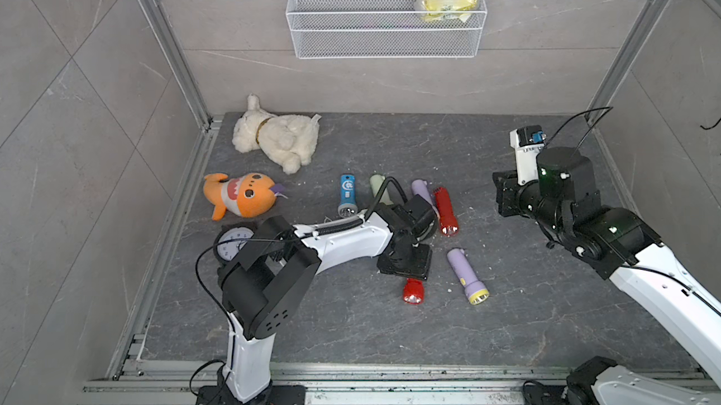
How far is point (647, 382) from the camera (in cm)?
58.1
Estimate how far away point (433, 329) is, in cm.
84.7
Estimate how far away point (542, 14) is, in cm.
101.2
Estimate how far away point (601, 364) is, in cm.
67.2
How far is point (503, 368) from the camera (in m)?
0.810
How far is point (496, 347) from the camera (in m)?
0.821
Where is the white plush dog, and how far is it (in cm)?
(291, 140), 104.4 cm
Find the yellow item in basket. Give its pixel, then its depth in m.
(442, 6), 0.861 m
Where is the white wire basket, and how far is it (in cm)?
(414, 20), 91.8 cm
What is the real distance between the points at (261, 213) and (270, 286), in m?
0.507
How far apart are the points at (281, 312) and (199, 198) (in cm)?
65.1
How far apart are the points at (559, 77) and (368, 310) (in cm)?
82.3
